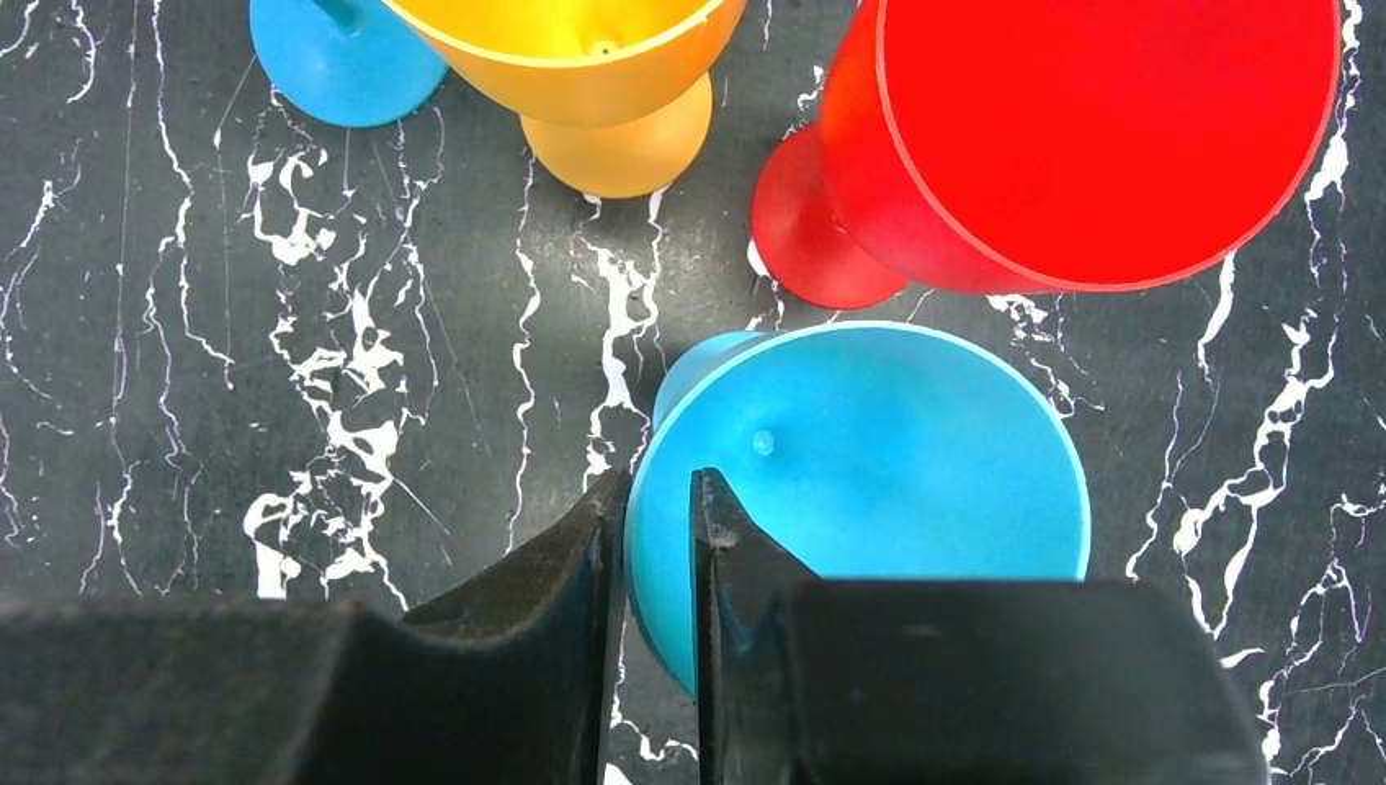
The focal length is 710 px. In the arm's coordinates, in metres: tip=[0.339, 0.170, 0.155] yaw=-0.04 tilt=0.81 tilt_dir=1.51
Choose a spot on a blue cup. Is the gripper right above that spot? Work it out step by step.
Blue cup: at (888, 445)
Where the gripper would land: (663, 419)
Offset right in the picture ≈ 0.056 m
Offset up in the picture ≈ 0.005 m (measured in the arm's xy plane; from this camera angle, the point appears below the landing spot)
Picture right, in the arm's axes = (cos(yaw), sin(yaw)) = (cos(-0.04), sin(-0.04)) = (0.999, -0.040)
Picture up, in the arm's axes = (-sin(yaw), cos(yaw)) = (0.040, 0.999)
Move = offset right × picture right + offset up × picture up = 0.056 × (0.999, -0.040) + 0.005 × (0.040, 0.999) = (0.056, 0.003) m
Target = tip + move = (0.339, 0.170) + (0.056, 0.003) = (0.395, 0.173) m
Length of the move = √(0.056² + 0.003²) = 0.056 m
Lined up (within 0.02 m)? 0.056 ≥ 0.02, so no
